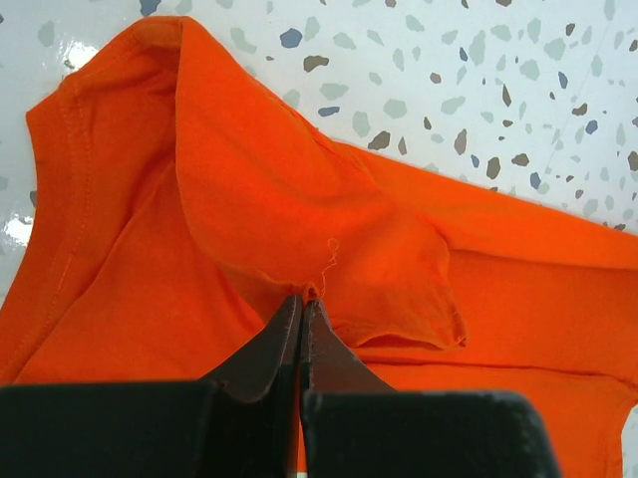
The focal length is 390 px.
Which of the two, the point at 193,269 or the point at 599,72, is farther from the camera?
the point at 599,72

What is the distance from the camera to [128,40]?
0.723ft

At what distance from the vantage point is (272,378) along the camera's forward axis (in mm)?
76

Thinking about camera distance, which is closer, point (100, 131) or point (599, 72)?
point (100, 131)

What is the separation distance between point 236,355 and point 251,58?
0.734 feet

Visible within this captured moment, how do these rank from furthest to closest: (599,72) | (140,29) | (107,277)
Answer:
1. (599,72)
2. (107,277)
3. (140,29)

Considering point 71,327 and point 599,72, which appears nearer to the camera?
point 71,327

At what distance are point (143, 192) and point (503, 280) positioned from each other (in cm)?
31.0

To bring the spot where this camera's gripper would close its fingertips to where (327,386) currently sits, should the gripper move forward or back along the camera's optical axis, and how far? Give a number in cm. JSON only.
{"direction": "back", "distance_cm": 7.7}

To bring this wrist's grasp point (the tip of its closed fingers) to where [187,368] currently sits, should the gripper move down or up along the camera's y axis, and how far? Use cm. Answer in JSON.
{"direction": "down", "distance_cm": 6.4}

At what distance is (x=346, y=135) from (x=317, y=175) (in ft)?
0.17

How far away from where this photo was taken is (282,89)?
0.870ft

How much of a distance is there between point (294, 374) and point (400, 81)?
26.5 cm

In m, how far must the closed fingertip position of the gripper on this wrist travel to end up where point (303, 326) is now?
0.04

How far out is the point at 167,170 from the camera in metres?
0.24

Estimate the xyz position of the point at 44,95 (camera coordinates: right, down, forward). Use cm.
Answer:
(-16.3, -8.5, 22.2)

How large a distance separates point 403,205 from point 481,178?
0.09 meters

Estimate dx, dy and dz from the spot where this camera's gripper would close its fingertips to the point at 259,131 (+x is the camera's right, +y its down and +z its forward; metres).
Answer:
(-0.031, -0.090, 0.083)

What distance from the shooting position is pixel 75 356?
0.24 m

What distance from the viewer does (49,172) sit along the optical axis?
0.22 m

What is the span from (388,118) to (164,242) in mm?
184

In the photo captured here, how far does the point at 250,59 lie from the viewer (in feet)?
0.84

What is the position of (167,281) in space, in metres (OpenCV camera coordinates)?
(-0.104, 0.026, 0.256)

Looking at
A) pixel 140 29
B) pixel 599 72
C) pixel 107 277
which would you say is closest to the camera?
pixel 140 29

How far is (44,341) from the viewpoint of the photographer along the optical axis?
23.7 cm

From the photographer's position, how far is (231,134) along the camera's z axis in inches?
8.70

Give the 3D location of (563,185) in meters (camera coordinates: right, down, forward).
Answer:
(0.224, -0.053, 0.362)
